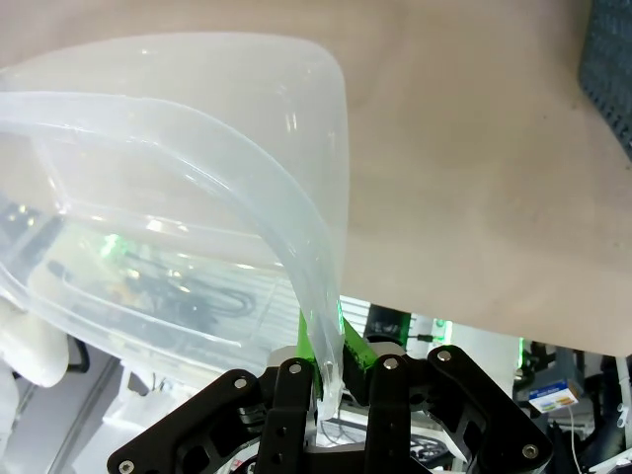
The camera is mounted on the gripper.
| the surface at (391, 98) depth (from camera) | 25.2 centimeters |
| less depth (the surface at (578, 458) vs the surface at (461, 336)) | the surface at (461, 336) |
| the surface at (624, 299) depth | 30.3 centimeters |
